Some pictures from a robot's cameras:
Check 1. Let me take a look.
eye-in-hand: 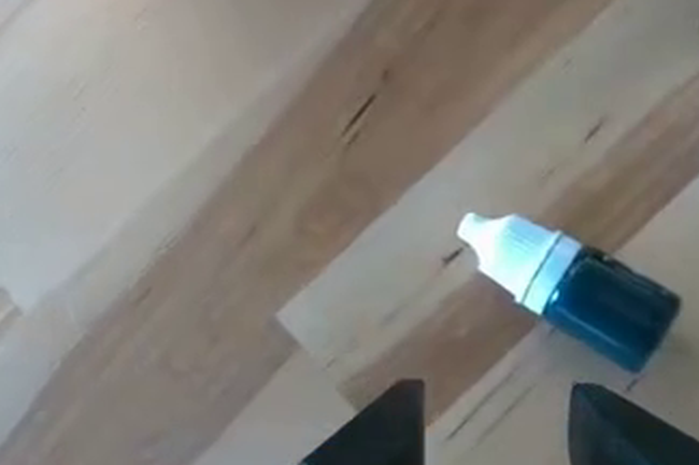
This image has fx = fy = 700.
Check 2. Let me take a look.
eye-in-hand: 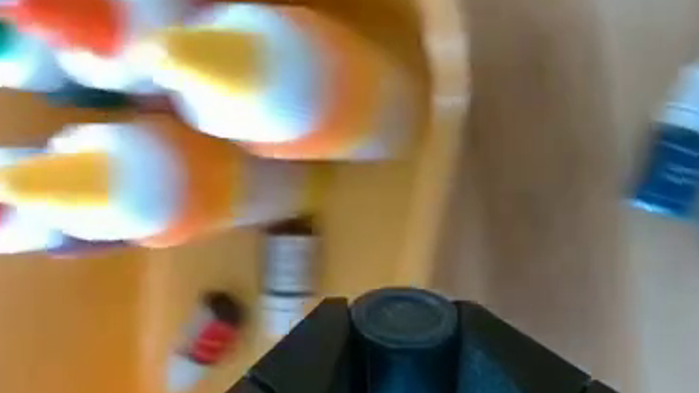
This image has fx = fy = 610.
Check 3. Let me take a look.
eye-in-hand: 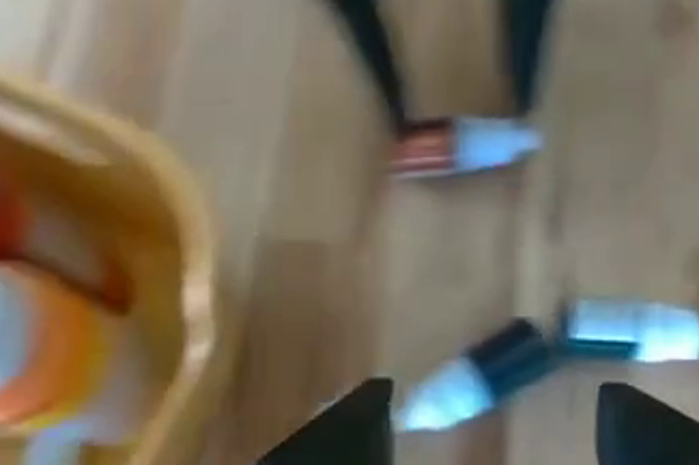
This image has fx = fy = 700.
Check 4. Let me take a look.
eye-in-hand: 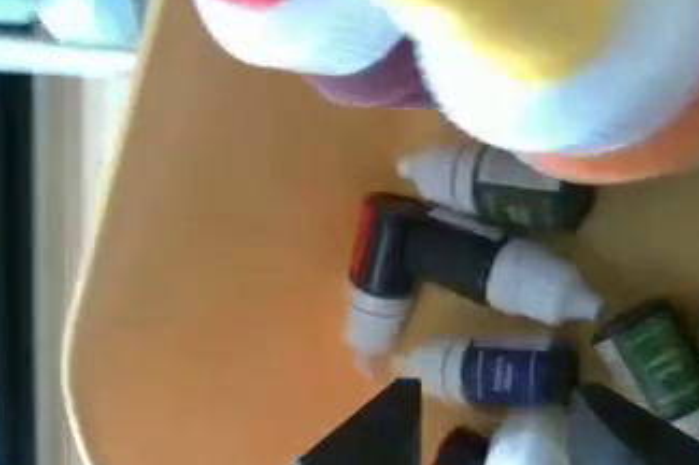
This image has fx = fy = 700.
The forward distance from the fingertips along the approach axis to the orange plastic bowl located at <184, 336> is 5.2cm.
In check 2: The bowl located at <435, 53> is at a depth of 13.0cm.
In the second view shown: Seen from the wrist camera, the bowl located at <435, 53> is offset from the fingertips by 0.7cm to the right.
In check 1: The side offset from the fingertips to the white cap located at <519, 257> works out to 0.6cm to the right.
